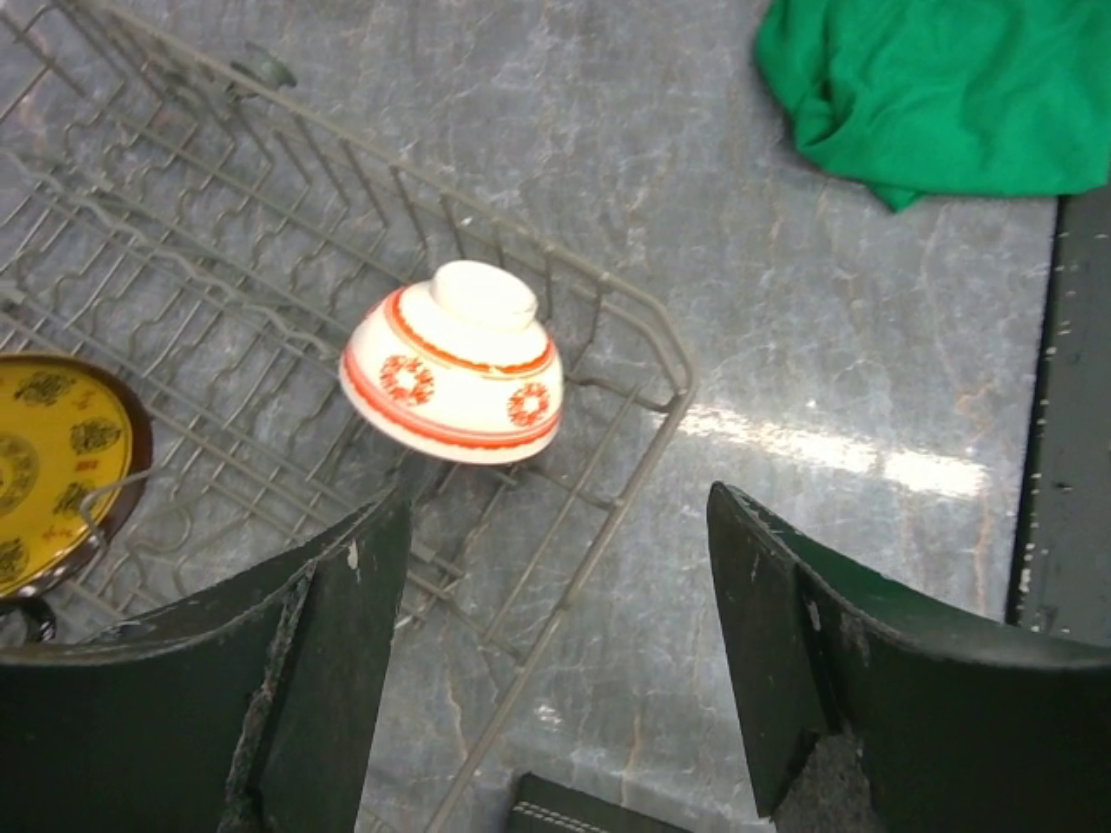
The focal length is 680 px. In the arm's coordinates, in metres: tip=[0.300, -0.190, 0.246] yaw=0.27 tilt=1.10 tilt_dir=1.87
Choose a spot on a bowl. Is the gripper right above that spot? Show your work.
Bowl: at (453, 368)
Where the gripper would land: (589, 546)
Gap right in the picture ≈ -0.055 m
Gap up in the picture ≈ 0.072 m
Picture right, in the arm's axes = (cos(yaw), sin(yaw)) = (cos(0.27), sin(0.27)) = (0.964, 0.267)
Picture up, in the arm's axes = (-sin(yaw), cos(yaw)) = (-0.267, 0.964)
Move = gap right * picture right + gap up * picture up = -0.055 * (0.964, 0.267) + 0.072 * (-0.267, 0.964) = (-0.072, 0.055) m
New position = tip + move = (0.300, -0.190) + (-0.072, 0.055) = (0.228, -0.135) m
Length of the move = sqrt((-0.072)^2 + 0.055^2) = 0.091 m
Lined up (within 0.02 m)? 0.091 >= 0.02, so no
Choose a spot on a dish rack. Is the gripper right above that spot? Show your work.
Dish rack: at (202, 238)
Where the gripper would land: (589, 546)
Gap right in the picture ≈ -0.238 m
Gap up in the picture ≈ 0.188 m
Picture right, in the arm's axes = (cos(yaw), sin(yaw)) = (cos(0.27), sin(0.27)) = (0.964, 0.267)
Picture up, in the arm's axes = (-sin(yaw), cos(yaw)) = (-0.267, 0.964)
Move = gap right * picture right + gap up * picture up = -0.238 * (0.964, 0.267) + 0.188 * (-0.267, 0.964) = (-0.280, 0.118) m
New position = tip + move = (0.300, -0.190) + (-0.280, 0.118) = (0.020, -0.072) m
Length of the move = sqrt((-0.280)^2 + 0.118^2) = 0.304 m
Lined up (within 0.02 m)? 0.304 >= 0.02, so no
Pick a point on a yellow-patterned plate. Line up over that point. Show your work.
Yellow-patterned plate: at (75, 426)
Where the gripper would land: (589, 546)
Gap right in the picture ≈ -0.261 m
Gap up in the picture ≈ 0.060 m
Picture right, in the arm's axes = (cos(yaw), sin(yaw)) = (cos(0.27), sin(0.27)) = (0.964, 0.267)
Picture up, in the arm's axes = (-sin(yaw), cos(yaw)) = (-0.267, 0.964)
Move = gap right * picture right + gap up * picture up = -0.261 * (0.964, 0.267) + 0.060 * (-0.267, 0.964) = (-0.268, -0.012) m
New position = tip + move = (0.300, -0.190) + (-0.268, -0.012) = (0.032, -0.202) m
Length of the move = sqrt((-0.268)^2 + (-0.012)^2) = 0.268 m
Lined up already (within 0.02 m)? 0.268 >= 0.02, so no
